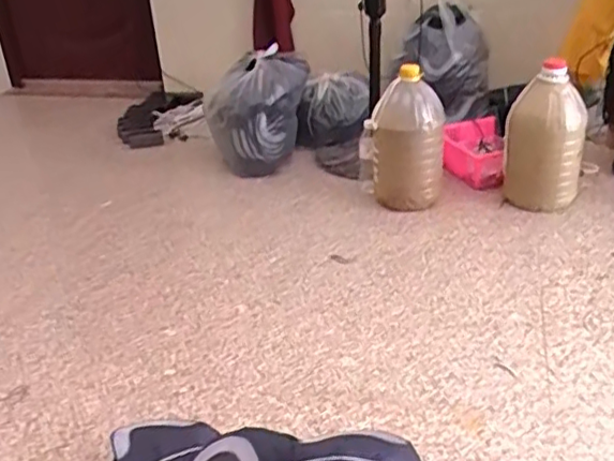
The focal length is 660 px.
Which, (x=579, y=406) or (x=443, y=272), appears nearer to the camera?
(x=579, y=406)

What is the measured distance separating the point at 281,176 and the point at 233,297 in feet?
1.951

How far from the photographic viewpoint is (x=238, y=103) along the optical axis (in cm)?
182.5

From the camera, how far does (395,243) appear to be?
161.0 cm

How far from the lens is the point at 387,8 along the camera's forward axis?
6.357 feet

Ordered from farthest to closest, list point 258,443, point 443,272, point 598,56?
1. point 598,56
2. point 443,272
3. point 258,443

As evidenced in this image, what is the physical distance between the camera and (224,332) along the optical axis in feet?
4.449

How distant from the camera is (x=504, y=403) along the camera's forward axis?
116.9 centimetres

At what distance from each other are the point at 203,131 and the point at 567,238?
3.779 feet

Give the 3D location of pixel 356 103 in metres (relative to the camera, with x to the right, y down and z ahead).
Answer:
(0.160, -0.413, 2.136)

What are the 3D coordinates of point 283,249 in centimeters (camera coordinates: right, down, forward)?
(-5.7, 4.5, 159.1)

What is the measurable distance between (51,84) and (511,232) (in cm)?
183.4

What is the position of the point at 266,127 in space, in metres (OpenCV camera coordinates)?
(-0.114, -0.291, 1.844)

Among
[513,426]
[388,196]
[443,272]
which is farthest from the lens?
[388,196]

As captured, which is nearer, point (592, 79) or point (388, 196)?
point (388, 196)

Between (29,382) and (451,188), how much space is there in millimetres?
1195

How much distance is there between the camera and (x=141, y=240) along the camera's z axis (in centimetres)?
160.2

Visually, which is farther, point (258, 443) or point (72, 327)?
point (72, 327)

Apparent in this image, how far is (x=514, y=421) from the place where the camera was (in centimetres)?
113.3

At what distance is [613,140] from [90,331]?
1573 mm

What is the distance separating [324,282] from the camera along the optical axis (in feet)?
4.942

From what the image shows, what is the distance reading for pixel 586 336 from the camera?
51.89 inches

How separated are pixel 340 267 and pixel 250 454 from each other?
0.718m
